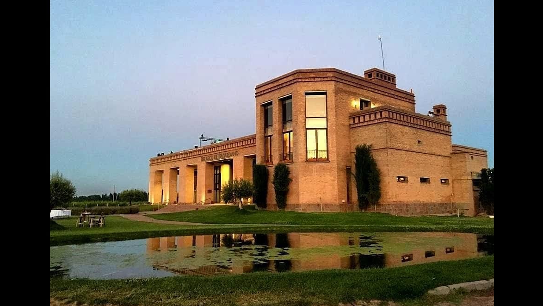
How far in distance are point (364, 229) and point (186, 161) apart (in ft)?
124

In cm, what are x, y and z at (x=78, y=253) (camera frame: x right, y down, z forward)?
(-646, 338, 1236)

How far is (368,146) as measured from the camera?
1222 inches

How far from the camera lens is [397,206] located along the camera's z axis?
29.8 m

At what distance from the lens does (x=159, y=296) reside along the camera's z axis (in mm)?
6395

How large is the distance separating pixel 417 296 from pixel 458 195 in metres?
32.9

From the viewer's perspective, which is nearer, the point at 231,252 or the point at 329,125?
the point at 231,252

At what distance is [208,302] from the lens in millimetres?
5960

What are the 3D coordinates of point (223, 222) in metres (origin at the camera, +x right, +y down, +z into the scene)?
(-3.29, 4.75, 25.05)

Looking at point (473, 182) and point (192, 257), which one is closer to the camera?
point (192, 257)

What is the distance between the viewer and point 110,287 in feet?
23.1

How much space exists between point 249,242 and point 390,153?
19213mm

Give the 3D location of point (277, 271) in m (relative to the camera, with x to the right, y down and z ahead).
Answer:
(0.14, 2.88, 9.00)

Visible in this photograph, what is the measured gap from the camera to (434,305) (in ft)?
19.1

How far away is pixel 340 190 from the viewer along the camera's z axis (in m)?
31.4

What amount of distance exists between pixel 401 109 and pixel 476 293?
29.0 meters

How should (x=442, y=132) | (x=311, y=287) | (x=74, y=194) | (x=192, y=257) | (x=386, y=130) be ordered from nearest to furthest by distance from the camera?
(x=311, y=287) < (x=192, y=257) < (x=74, y=194) < (x=386, y=130) < (x=442, y=132)

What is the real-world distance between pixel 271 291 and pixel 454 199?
33.8m

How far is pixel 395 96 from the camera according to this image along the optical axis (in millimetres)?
37787

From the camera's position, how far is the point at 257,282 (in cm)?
722

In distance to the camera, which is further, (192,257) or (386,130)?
(386,130)

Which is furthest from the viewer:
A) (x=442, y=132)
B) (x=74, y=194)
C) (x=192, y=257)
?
(x=442, y=132)

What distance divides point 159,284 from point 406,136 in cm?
2861
